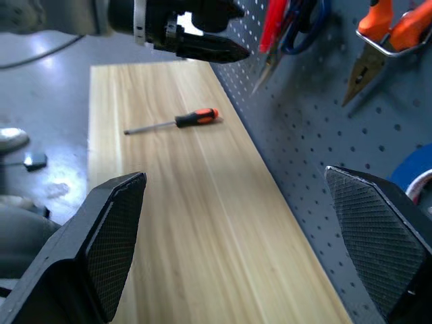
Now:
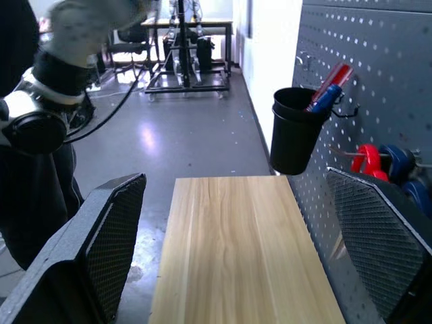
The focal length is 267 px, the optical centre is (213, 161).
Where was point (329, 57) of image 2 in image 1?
out of view
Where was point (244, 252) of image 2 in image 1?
[173, 124]
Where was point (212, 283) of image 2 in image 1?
[146, 150]
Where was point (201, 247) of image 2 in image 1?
[130, 123]
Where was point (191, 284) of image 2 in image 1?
[125, 153]
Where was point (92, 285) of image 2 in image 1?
on the gripper
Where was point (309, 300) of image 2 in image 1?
[234, 151]
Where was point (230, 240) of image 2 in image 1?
[158, 116]
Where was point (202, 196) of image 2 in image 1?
[124, 81]
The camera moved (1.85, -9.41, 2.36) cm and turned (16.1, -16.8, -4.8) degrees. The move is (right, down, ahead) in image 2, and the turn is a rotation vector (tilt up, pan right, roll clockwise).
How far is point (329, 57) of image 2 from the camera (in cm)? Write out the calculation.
Match in image 1: out of view, so can't triangulate
Depth by eye ≈ 42.2 cm
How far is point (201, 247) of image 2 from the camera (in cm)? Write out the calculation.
Match in image 1: (130, 123)
Lens distortion: small
With the camera's turn undone = (130, 123) rotated by (-16.1, 16.8, 4.8) degrees = (211, 196)
Shift in y = 196 - 247 = -51 px
Pixels from centre = 196 - 161 = 35 px
Depth = (focal length × move down - pixels from centre × move ahead) / shift = (267 × (-9.41) - 35 × 2.36) / (-51) = (-2512.47 - 82.6) / (-51) = -2595.07 / (-51) = 50.9 cm
